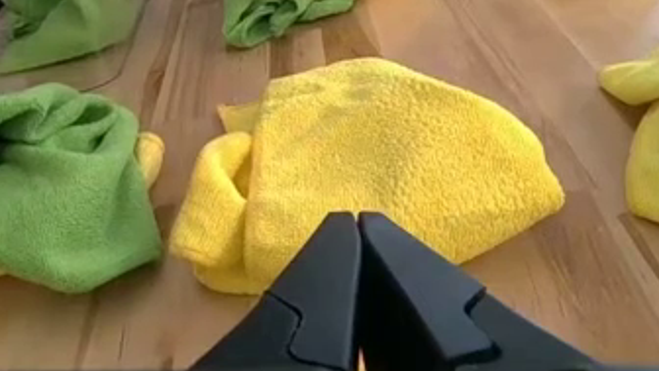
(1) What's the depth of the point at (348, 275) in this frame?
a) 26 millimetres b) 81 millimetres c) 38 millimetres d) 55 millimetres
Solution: b) 81 millimetres
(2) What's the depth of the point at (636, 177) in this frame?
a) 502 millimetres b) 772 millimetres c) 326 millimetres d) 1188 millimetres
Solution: c) 326 millimetres
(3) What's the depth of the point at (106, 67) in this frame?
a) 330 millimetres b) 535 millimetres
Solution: b) 535 millimetres
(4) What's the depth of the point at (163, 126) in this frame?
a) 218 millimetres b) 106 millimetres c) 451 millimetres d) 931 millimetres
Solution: c) 451 millimetres
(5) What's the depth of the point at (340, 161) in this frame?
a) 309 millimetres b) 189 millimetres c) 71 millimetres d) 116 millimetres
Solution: a) 309 millimetres
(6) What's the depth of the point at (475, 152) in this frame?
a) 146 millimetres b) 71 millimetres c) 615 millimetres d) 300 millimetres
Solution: d) 300 millimetres
